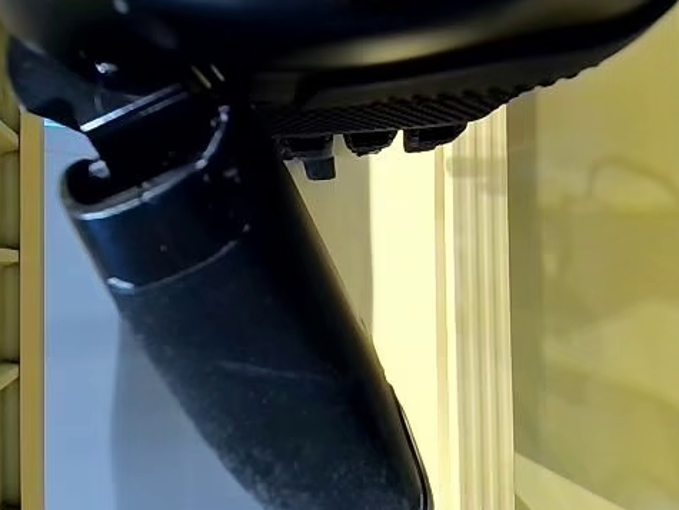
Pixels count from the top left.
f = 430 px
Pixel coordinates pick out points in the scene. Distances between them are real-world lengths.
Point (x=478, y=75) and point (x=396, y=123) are 32 millimetres apart.
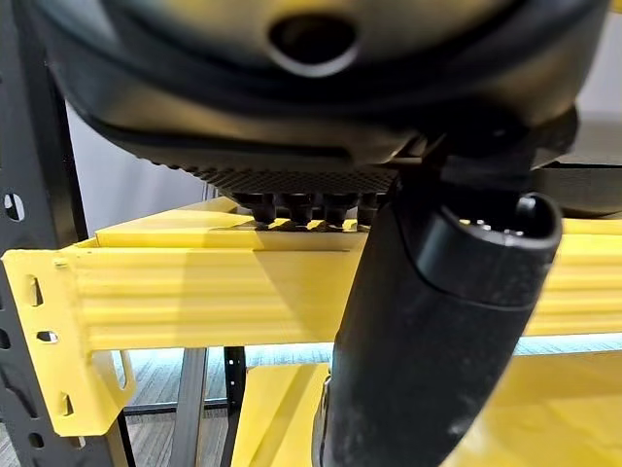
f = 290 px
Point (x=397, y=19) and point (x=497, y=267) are 44 millimetres apart.
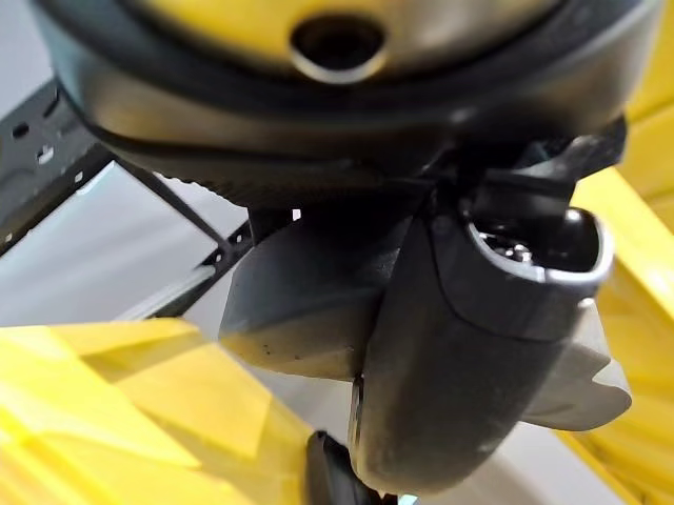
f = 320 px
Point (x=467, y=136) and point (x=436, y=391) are 49 millimetres apart.
